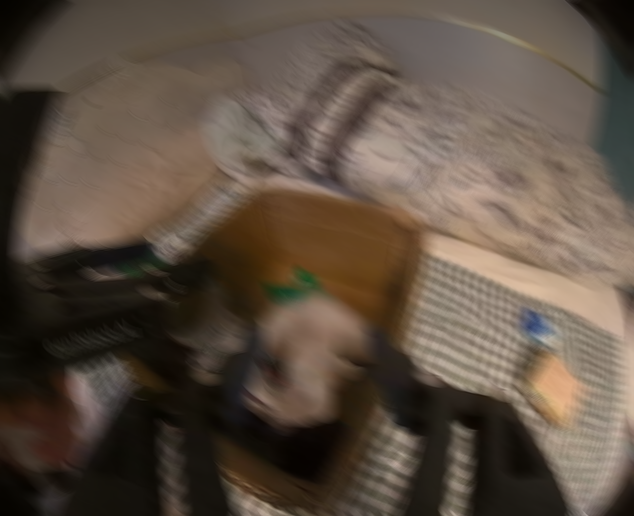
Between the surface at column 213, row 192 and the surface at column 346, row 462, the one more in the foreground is the surface at column 346, row 462.
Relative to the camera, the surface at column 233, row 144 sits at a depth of 22.1 inches.
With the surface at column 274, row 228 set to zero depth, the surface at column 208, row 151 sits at 8.4 inches.
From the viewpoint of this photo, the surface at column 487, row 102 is 16.4 inches away.
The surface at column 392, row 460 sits 8.0 inches from the camera.
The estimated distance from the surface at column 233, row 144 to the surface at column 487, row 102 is 27.5 inches.
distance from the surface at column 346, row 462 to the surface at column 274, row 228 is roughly 12.2 inches
